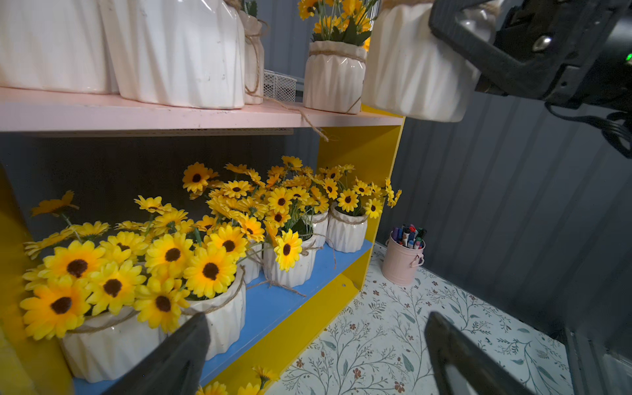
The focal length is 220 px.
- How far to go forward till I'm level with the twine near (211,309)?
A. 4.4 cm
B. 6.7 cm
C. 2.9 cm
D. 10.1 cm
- D
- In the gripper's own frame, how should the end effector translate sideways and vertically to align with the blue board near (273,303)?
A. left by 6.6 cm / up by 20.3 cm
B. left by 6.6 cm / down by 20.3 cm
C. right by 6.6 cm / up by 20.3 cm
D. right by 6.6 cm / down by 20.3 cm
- B
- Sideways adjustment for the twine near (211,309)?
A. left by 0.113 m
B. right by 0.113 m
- A
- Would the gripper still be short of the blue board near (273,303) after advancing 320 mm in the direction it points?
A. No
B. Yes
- A
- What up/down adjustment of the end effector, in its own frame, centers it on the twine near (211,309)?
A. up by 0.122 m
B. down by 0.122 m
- B
